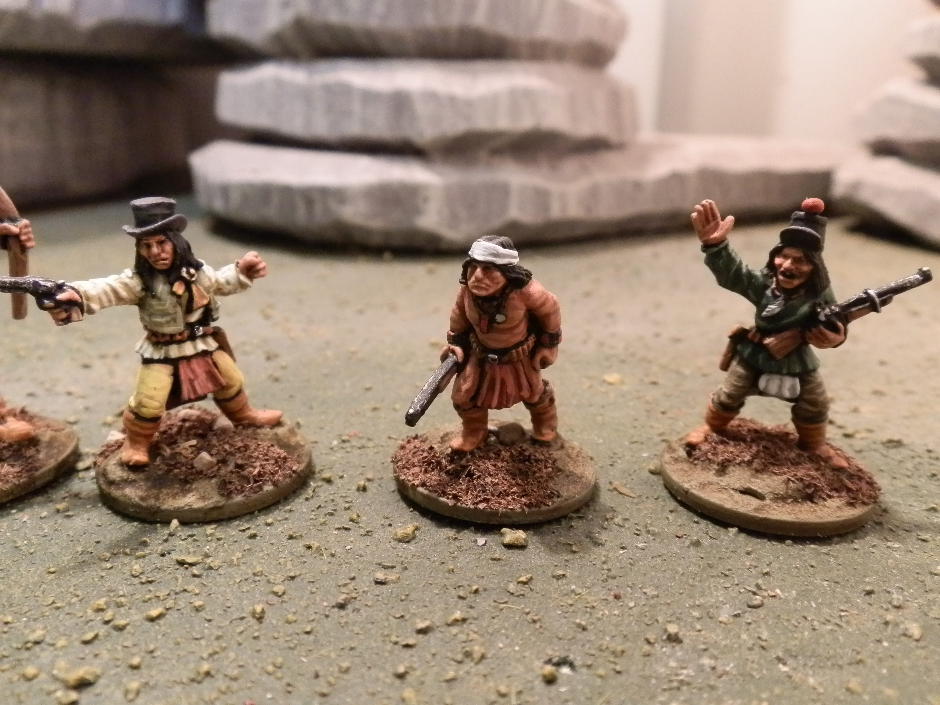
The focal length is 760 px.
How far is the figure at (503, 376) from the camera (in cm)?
9.1
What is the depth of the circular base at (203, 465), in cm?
9.4
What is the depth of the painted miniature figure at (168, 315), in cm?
9.0
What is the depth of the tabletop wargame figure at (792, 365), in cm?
8.9
